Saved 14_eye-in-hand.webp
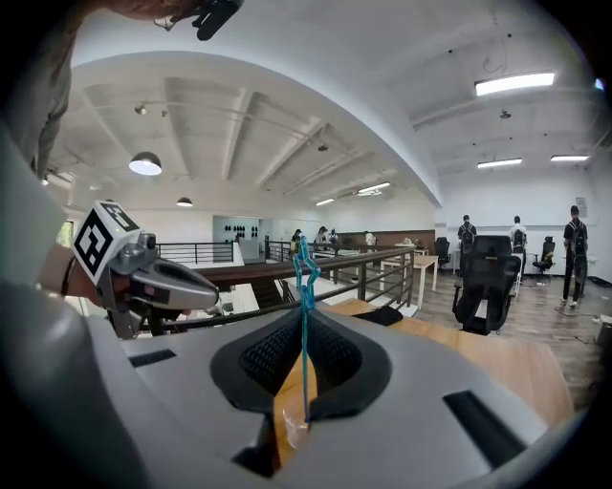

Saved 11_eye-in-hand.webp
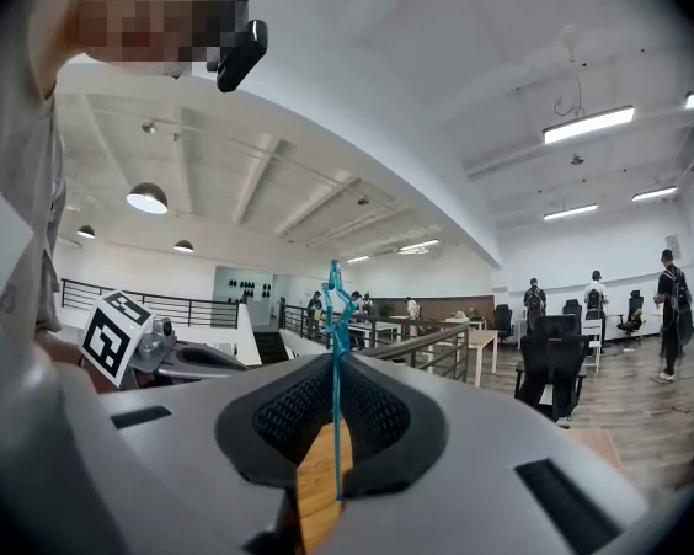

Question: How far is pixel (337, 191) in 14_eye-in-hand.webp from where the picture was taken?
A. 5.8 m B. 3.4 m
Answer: A.

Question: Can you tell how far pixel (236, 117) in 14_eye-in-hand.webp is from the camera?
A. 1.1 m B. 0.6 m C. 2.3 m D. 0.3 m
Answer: C.

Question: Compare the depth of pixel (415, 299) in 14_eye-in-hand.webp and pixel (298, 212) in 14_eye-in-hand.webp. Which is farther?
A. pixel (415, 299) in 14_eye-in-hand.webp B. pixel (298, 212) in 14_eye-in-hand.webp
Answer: B.

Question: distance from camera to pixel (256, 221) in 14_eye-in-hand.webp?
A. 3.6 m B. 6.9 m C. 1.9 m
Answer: B.

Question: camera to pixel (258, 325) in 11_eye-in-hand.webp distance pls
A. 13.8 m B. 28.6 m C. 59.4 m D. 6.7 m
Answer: D.

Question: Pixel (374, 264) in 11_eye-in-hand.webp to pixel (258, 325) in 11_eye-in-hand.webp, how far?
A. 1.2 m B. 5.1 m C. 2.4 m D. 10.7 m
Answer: B.

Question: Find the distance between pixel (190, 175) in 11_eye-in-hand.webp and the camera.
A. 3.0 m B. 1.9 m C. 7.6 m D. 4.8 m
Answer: A.

